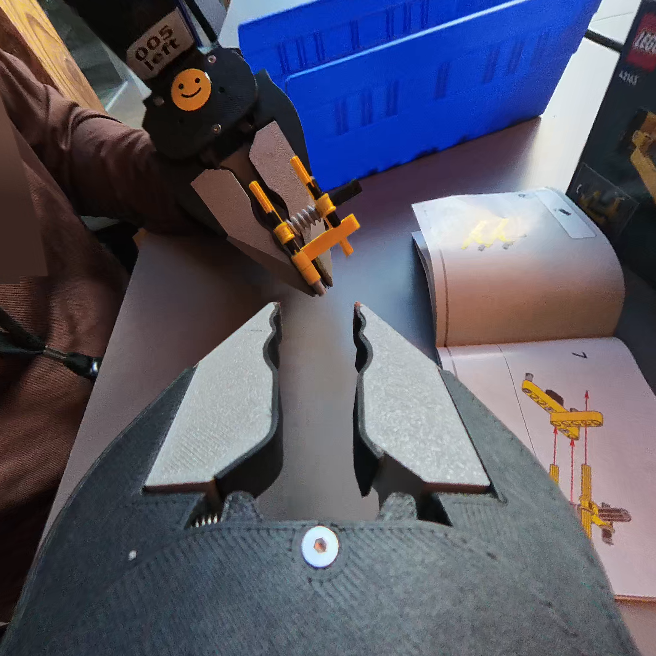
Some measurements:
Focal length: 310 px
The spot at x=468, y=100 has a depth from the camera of 29.9 centimetres.
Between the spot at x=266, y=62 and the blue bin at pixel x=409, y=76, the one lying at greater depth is the spot at x=266, y=62.
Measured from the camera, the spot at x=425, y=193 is 29.7 centimetres away.
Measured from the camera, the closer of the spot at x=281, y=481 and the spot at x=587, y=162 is the spot at x=281, y=481.
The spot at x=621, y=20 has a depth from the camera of 45.7 centimetres.
